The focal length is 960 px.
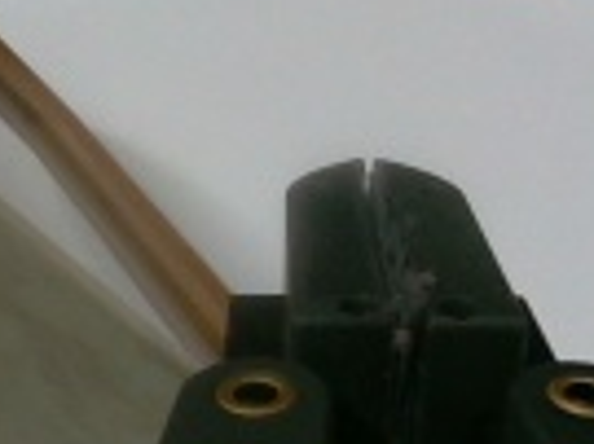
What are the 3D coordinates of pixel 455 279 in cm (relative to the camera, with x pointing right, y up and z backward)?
(1.4, -0.5, -8.7)

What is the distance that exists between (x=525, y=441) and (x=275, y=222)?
230 millimetres

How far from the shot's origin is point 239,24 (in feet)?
1.294

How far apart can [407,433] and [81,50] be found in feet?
1.127

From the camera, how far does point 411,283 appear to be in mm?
87

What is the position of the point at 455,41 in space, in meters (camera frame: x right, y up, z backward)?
(0.059, 0.068, -0.359)

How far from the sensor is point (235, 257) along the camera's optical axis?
0.953 ft

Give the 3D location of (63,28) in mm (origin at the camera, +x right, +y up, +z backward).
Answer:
(-103, 86, -417)

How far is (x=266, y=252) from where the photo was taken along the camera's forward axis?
0.951ft

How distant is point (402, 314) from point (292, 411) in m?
0.016

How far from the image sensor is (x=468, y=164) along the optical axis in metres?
0.305

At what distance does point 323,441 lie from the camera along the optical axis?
69 mm

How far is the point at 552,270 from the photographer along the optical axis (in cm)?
26.7

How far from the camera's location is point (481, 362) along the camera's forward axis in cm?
8.0

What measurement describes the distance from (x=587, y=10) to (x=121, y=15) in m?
0.196

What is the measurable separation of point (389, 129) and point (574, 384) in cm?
25.5

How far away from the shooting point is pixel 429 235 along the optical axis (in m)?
0.096
